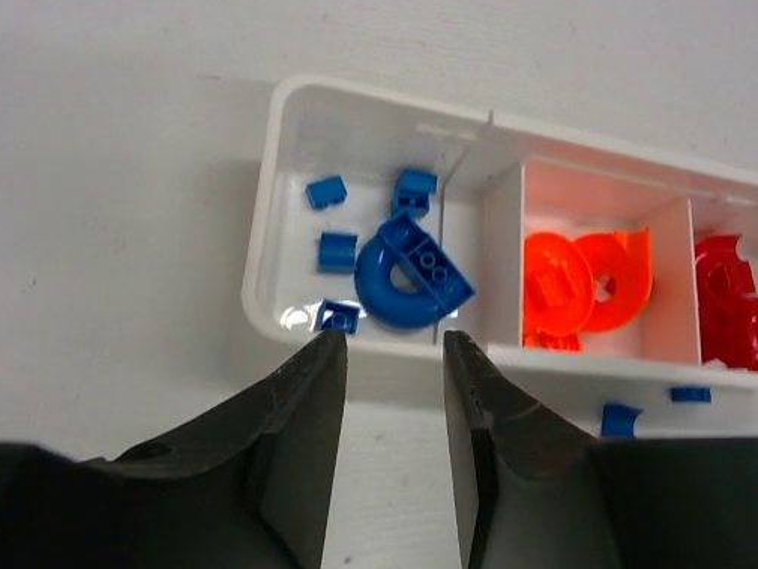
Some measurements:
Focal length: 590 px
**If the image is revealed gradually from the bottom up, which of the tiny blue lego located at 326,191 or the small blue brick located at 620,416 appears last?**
the tiny blue lego

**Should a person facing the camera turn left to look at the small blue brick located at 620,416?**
yes

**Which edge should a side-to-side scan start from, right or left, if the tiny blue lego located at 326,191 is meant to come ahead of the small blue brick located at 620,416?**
left

